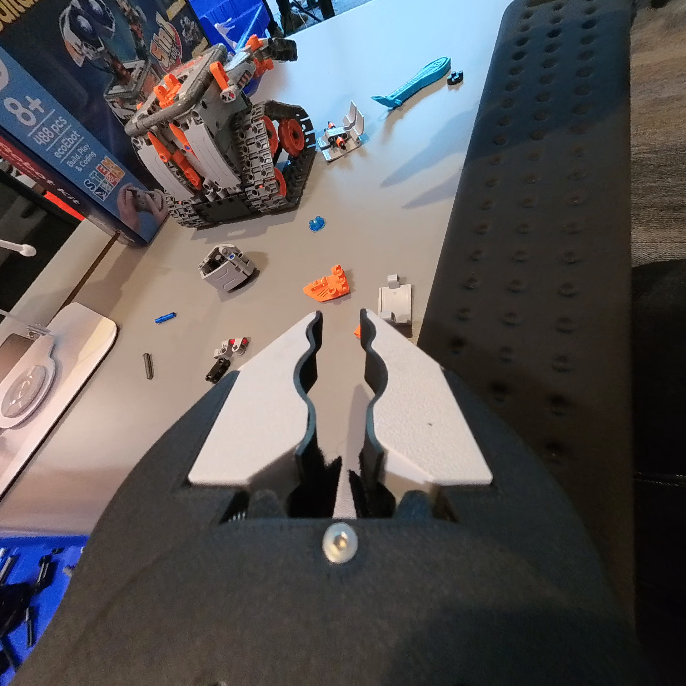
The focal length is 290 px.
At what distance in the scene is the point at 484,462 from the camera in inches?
2.60

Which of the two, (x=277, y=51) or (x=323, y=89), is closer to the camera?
(x=277, y=51)

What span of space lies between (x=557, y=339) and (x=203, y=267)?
28.3cm

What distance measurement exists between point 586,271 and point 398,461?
16.1cm

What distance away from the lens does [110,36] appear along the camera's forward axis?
1.072ft

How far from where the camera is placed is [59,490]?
0.256m

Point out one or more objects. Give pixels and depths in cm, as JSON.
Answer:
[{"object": "black pin", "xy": [149, 365], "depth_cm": 28.0}, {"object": "grey table", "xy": [371, 185], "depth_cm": 28.0}, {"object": "small blue pin", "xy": [165, 318], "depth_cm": 30.4}, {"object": "grey curved panel", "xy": [394, 301], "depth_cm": 21.0}]

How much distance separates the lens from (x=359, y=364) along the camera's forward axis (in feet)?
0.663

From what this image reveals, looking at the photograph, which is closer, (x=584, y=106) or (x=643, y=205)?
(x=584, y=106)

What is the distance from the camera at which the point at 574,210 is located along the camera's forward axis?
171 millimetres

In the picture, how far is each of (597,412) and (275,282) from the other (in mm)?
244

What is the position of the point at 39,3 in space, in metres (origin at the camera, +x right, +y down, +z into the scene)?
(-0.291, -0.325, 0.276)

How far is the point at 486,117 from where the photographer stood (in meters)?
0.234

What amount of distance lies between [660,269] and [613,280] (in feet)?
0.120

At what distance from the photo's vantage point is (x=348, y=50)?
1.423ft

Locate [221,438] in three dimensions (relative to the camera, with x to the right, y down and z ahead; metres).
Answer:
(-0.030, 0.024, 0.072)

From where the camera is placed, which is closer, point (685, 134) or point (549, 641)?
point (549, 641)

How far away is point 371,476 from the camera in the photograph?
0.161 metres
